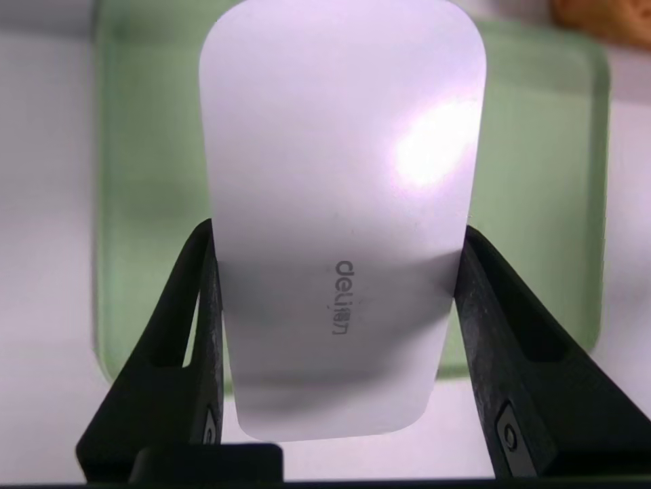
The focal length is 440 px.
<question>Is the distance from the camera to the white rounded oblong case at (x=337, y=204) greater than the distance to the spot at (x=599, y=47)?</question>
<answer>Nope.</answer>
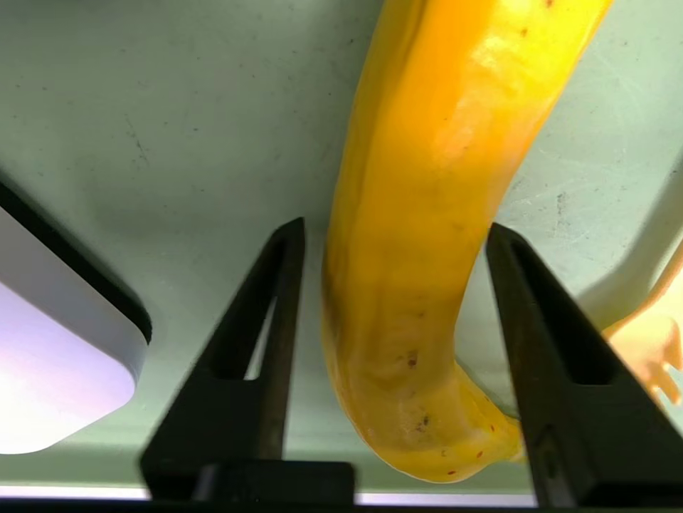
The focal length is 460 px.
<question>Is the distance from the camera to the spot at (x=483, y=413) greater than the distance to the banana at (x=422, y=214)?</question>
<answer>Yep.</answer>
